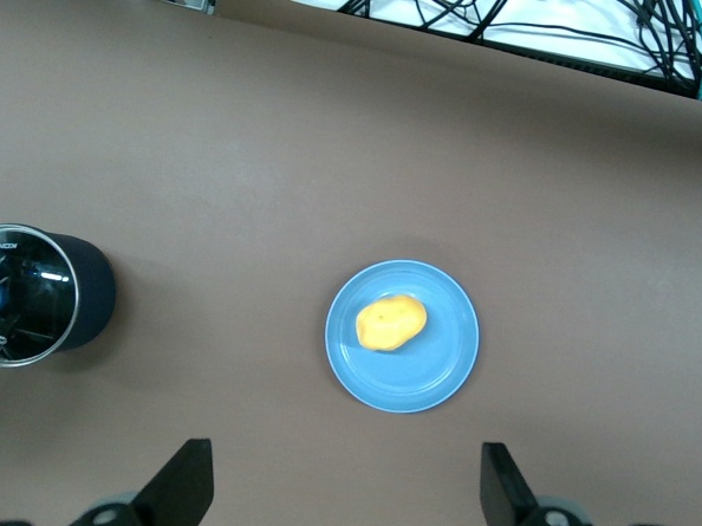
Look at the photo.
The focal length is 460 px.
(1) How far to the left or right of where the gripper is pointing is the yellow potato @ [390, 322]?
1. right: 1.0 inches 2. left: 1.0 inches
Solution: 1
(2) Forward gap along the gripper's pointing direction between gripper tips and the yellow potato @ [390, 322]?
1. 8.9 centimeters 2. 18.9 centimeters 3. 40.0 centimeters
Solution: 3
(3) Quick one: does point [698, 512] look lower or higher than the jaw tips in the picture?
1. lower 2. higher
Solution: 1
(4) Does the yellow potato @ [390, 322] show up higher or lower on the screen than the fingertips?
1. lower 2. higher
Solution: 2
